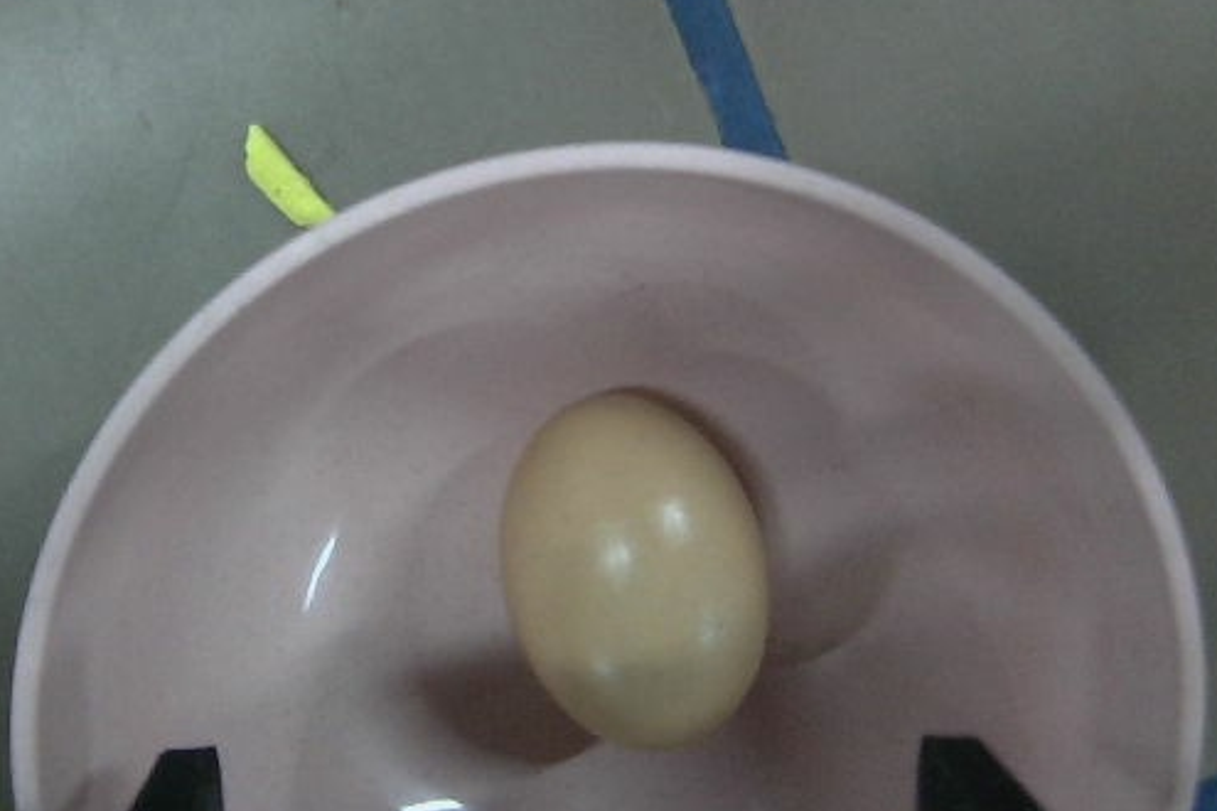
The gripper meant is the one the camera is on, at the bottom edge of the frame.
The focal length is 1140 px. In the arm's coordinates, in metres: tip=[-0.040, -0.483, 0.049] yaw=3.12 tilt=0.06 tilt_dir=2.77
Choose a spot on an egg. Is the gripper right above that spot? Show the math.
Egg: pixel (633, 564)
Spot straight below the gripper: (543, 704)
Offset right in the image ≈ 0.013 m
Offset up in the image ≈ 0.025 m
Image right, in the arm's axes = (cos(yaw), sin(yaw)) = (cos(3.12), sin(3.12)) = (-1.000, 0.022)
Image up, in the arm's axes = (-sin(yaw), cos(yaw)) = (-0.022, -1.000)
Move = offset right × image right + offset up × image up = 0.013 × (-1.000, 0.022) + 0.025 × (-0.022, -1.000) = (-0.014, -0.025) m
Goal = tip + move = (-0.040, -0.483) + (-0.014, -0.025) = (-0.054, -0.508) m
Distance to move = √((-0.014)² + (-0.025)²) = 0.029 m
Lined up (within 0.02 m)? 0.029 ≥ 0.02, so no
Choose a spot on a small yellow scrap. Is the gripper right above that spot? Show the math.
Small yellow scrap: pixel (279, 178)
Spot straight below the gripper: (543, 704)
Offset right in the image ≈ -0.043 m
Offset up in the image ≈ 0.085 m
Image right, in the arm's axes = (cos(yaw), sin(yaw)) = (cos(3.12), sin(3.12)) = (-1.000, 0.022)
Image up, in the arm's axes = (-sin(yaw), cos(yaw)) = (-0.022, -1.000)
Move = offset right × image right + offset up × image up = -0.043 × (-1.000, 0.022) + 0.085 × (-0.022, -1.000) = (0.041, -0.086) m
Goal = tip + move = (-0.040, -0.483) + (0.041, -0.086) = (0.001, -0.569) m
Distance to move = √(0.041² + (-0.086)²) = 0.095 m
Lined up (within 0.02 m)? 0.095 ≥ 0.02, so no
